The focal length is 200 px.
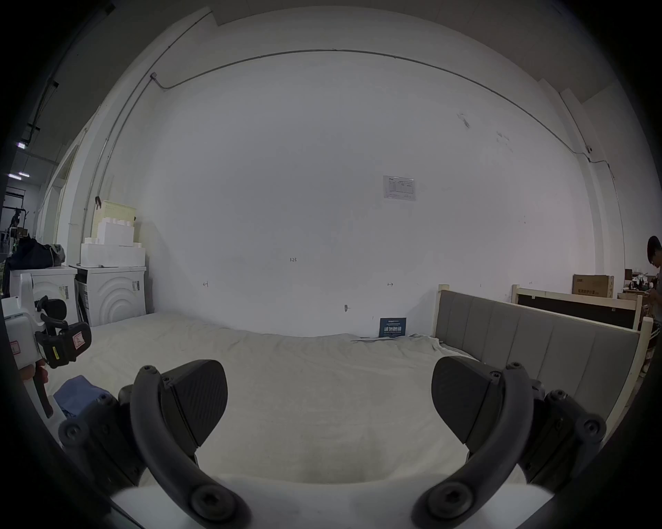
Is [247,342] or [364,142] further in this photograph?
[364,142]

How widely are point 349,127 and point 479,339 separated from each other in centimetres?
153.3

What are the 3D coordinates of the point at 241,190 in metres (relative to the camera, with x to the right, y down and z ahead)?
(-0.624, -0.519, 1.210)

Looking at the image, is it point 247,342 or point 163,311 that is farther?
point 163,311

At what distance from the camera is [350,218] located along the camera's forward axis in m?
1.208

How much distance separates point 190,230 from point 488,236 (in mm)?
2288

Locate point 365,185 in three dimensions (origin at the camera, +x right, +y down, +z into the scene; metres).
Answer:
(0.228, -0.522, 1.207)

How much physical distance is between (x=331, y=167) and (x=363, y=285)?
0.807m

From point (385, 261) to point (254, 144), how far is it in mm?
1266

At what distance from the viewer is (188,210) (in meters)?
1.213

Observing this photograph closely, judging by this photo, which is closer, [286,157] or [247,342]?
[247,342]

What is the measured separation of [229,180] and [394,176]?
1174 millimetres

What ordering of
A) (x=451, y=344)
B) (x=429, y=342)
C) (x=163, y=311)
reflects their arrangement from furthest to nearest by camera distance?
(x=163, y=311), (x=429, y=342), (x=451, y=344)

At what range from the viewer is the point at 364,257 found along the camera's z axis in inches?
47.50

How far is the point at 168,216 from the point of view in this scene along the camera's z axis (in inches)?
47.87

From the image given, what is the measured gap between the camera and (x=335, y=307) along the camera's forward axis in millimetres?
1203

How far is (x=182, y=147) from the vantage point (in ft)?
3.982

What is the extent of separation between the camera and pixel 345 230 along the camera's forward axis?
47.55 inches

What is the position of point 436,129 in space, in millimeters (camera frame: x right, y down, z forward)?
(865, -1116, 1201)

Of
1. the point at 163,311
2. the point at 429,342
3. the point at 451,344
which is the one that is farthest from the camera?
the point at 163,311

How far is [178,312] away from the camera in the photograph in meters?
1.210

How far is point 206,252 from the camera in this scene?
1211 mm

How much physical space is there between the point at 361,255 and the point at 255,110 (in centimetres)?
146.1
